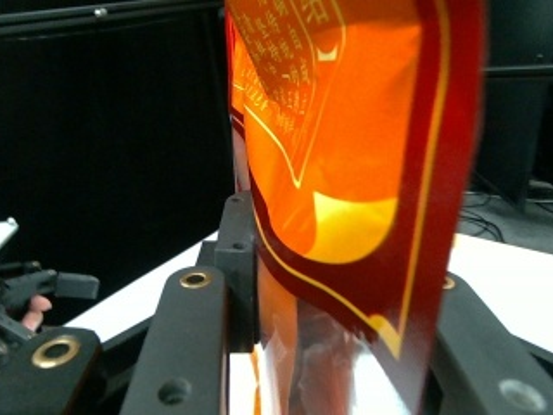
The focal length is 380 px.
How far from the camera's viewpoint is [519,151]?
1481mm

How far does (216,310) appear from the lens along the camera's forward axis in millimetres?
68

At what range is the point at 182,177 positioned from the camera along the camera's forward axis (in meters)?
1.327

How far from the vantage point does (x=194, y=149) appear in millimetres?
1346

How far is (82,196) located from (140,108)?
32.8cm

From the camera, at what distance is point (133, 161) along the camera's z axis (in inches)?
46.49

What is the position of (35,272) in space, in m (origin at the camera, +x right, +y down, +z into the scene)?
(-0.248, 0.067, 0.373)

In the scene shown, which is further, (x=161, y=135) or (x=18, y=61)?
(x=161, y=135)

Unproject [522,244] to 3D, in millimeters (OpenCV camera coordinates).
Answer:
(977, 148, 1524)

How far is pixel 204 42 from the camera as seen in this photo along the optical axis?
1.285 meters

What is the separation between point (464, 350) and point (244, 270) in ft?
0.151

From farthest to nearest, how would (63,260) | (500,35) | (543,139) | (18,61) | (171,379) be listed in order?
(543,139), (500,35), (63,260), (18,61), (171,379)

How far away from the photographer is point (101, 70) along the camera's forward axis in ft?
3.479

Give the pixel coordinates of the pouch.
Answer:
(346, 173)

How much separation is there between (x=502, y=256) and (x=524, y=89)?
49.63 inches

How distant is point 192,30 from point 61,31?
43.3cm

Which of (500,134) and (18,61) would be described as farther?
(500,134)

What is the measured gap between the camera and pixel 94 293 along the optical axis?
393 millimetres
